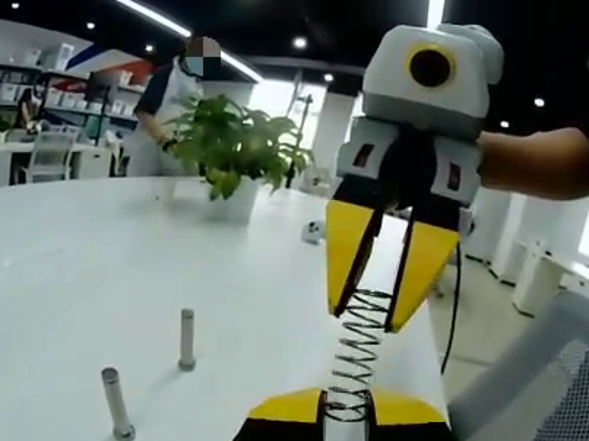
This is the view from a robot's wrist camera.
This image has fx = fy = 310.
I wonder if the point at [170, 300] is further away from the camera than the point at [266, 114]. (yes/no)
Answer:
no
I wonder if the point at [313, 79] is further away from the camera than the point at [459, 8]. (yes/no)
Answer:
yes
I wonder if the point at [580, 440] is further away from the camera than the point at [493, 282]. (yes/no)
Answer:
no
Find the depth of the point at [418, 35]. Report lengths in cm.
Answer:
approximately 14.0 cm
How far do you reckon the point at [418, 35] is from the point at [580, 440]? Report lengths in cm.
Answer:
approximately 30.1 cm
